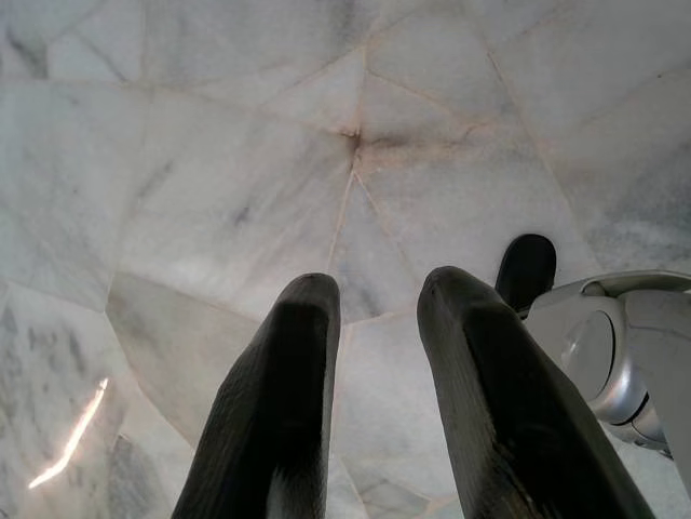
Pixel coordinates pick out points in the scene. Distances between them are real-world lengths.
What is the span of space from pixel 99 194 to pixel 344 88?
1.625 ft

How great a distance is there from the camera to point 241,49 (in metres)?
0.685

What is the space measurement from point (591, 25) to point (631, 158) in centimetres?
18.4

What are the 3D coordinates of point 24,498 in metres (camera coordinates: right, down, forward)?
(-0.659, 0.486, 0.879)

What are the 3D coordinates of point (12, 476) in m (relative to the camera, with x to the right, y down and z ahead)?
(-0.684, 0.440, 0.880)

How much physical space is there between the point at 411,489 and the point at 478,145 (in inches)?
20.74

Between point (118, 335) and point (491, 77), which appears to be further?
point (118, 335)

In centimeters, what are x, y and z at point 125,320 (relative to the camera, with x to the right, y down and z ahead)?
(-40.9, 11.3, 79.2)

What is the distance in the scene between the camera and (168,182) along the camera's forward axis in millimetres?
745

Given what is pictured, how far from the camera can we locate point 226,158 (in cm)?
70.7

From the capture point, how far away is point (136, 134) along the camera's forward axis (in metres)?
0.764

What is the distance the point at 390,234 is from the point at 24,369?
777 mm

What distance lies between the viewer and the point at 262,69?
0.679 meters

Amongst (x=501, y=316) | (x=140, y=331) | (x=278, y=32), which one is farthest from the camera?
(x=140, y=331)

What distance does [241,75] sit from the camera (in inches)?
27.10

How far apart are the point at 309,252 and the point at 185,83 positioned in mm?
353

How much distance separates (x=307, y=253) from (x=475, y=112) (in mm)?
321

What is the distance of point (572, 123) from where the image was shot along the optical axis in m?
0.585

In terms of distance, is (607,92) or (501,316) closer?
(501,316)

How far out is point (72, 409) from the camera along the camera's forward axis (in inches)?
32.91

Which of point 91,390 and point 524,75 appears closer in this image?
point 524,75

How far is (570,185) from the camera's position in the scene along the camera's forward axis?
1.940 feet

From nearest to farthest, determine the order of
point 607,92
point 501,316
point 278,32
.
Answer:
point 501,316 → point 607,92 → point 278,32
